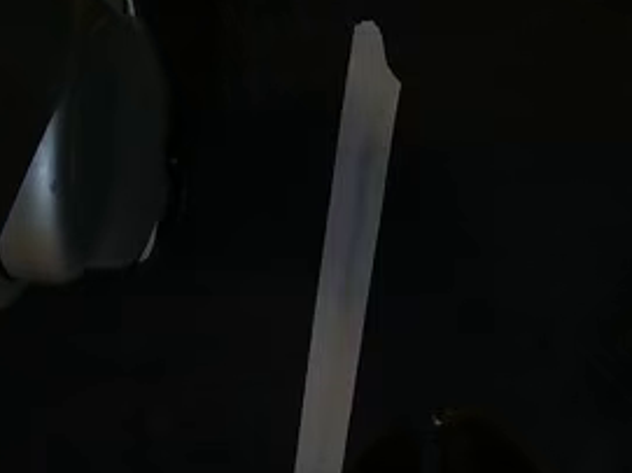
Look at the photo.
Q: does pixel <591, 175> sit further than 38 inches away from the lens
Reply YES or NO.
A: NO.
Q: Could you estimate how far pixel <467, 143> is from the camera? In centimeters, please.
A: It's roughly 56.0 centimeters from the lens.
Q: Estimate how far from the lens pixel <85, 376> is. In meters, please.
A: Maybe 0.585 meters.
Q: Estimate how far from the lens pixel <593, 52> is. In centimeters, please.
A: Somewhere near 55.6 centimeters.
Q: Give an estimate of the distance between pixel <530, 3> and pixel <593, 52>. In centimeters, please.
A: ~4.8 centimeters
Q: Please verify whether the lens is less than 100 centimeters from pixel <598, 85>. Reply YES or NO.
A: YES.
